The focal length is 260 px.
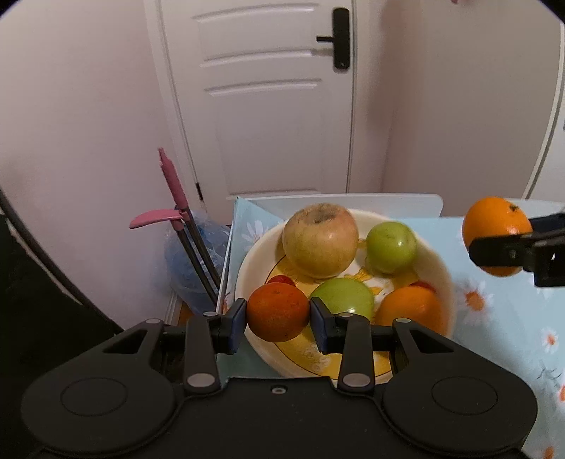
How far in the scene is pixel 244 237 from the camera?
26.8 cm

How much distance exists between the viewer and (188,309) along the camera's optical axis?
1.105m

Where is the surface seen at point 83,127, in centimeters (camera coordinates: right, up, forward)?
(-52.3, 31.4, 50.8)

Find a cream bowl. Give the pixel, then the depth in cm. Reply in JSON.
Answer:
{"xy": [440, 272], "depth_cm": 22.2}

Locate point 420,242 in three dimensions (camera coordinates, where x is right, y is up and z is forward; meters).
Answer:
(0.149, 0.003, 0.249)

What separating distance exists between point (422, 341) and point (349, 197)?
0.239m

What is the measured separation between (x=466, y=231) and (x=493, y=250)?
36 mm

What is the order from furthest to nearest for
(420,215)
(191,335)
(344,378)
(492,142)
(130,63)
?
1. (130,63)
2. (492,142)
3. (420,215)
4. (191,335)
5. (344,378)

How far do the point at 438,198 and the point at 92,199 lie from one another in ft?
2.565

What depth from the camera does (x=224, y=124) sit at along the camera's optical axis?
3.500 feet

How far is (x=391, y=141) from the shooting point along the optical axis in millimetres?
1083

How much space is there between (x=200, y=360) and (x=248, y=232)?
0.211 m

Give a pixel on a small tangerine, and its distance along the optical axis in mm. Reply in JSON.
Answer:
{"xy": [277, 311], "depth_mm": 132}

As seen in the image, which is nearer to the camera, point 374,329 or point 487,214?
point 374,329

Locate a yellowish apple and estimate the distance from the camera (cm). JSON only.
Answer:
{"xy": [320, 240], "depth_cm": 22.1}

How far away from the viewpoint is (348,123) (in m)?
1.058

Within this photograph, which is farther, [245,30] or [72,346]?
[245,30]

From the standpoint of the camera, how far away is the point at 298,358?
0.665 feet

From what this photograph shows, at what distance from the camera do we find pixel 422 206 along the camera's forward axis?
0.309 m

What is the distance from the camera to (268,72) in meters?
0.906
